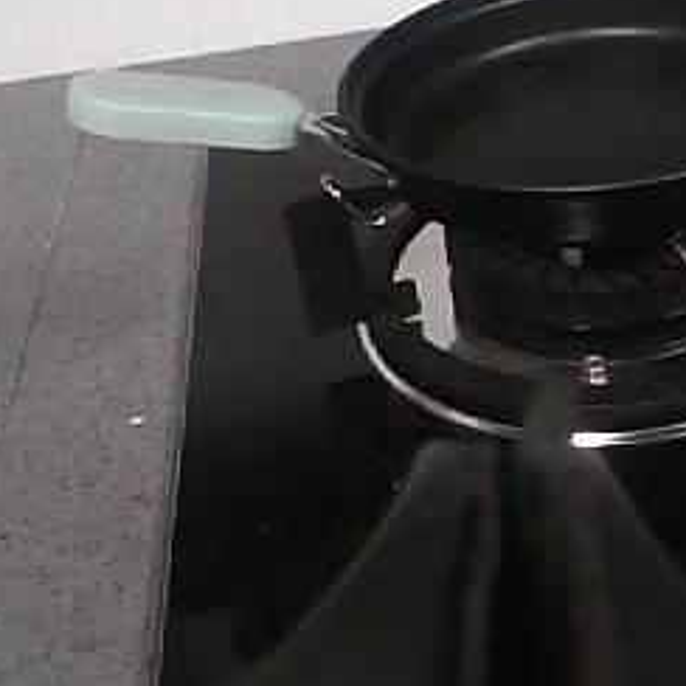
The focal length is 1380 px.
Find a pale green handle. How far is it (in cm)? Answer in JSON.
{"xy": [144, 108], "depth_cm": 37.7}
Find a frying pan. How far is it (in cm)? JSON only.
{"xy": [600, 108], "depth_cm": 47.6}
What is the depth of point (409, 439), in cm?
42.6
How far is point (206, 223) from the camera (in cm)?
55.6
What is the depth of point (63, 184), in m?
0.598
